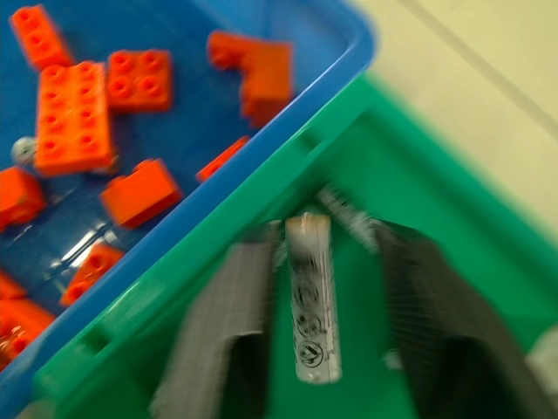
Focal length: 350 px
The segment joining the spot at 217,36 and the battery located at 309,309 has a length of 5.5 inches.
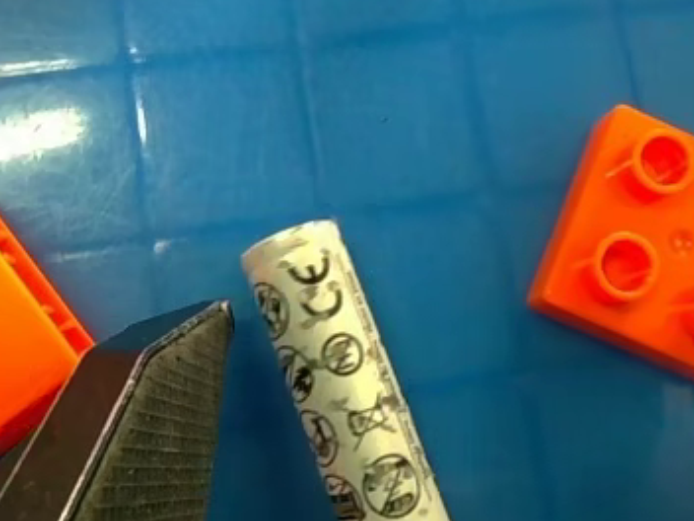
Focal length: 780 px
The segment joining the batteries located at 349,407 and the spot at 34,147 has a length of 2.4 inches.
